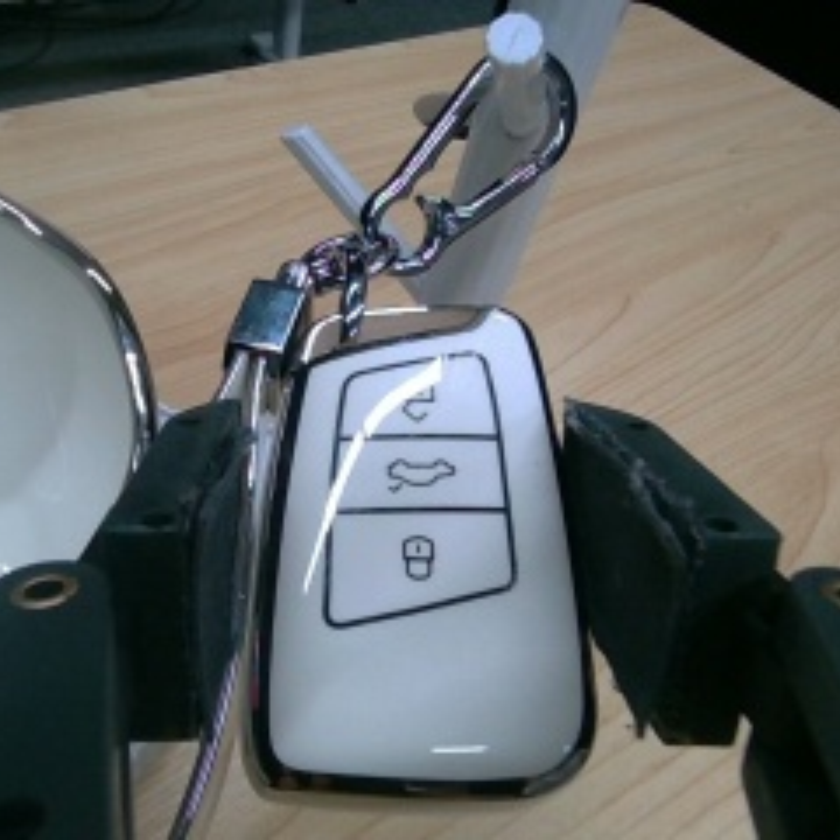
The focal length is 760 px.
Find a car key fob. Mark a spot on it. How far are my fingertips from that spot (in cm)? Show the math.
Where the fingertips would meet: pixel (394, 471), depth ≈ 11.4 cm
Car key fob: pixel (425, 666), depth ≈ 8.4 cm
Ahead = object depth − fingertip depth = 8.4 − 11.4 = -3.0 cm
Right of the fingertips ≈ 0.1 cm
Down from the fingertips ≈ 2.0 cm
Straight-line distance = √(ahead² + right² + down²) = √((-3.0)² + 0.1² + 2.0²) = 3.6 cm
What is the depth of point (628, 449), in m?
0.087
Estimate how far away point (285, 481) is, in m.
0.096
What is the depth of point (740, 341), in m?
0.322
